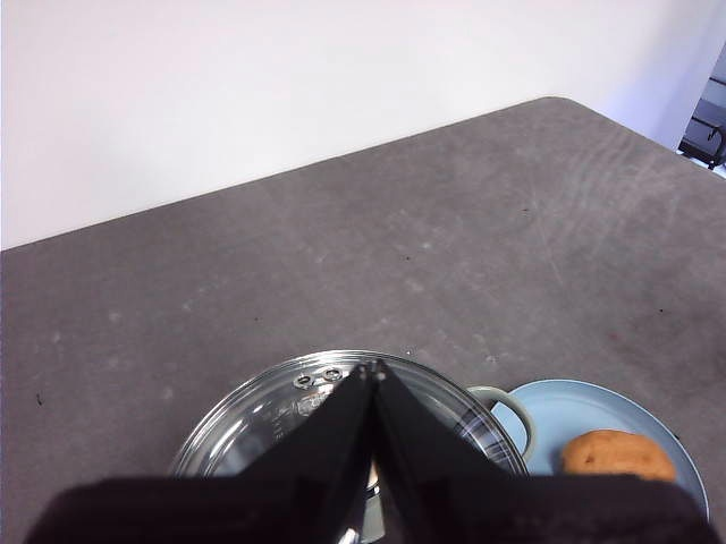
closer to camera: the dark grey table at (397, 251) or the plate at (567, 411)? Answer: The plate
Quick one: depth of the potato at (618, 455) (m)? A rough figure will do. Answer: 0.45 metres
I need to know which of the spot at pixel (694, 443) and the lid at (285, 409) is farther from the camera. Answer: The spot at pixel (694, 443)
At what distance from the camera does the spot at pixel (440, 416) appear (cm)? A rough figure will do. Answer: 39 centimetres
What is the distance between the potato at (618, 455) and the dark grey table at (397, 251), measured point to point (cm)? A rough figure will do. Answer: 38 centimetres
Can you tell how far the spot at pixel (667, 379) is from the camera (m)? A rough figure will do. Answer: 0.57 metres
